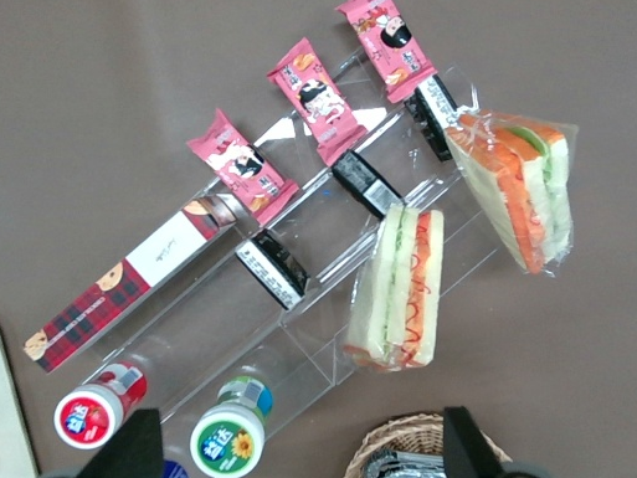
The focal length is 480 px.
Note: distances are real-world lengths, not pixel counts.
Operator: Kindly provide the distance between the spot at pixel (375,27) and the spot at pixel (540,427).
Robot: Approximately 512 mm.
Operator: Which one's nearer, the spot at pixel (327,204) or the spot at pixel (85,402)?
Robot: The spot at pixel (85,402).
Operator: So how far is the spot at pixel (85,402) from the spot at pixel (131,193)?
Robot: Approximately 254 mm.
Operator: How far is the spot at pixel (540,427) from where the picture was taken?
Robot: Approximately 581 mm.
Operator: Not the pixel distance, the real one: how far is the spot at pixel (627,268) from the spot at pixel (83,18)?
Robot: Approximately 710 mm.
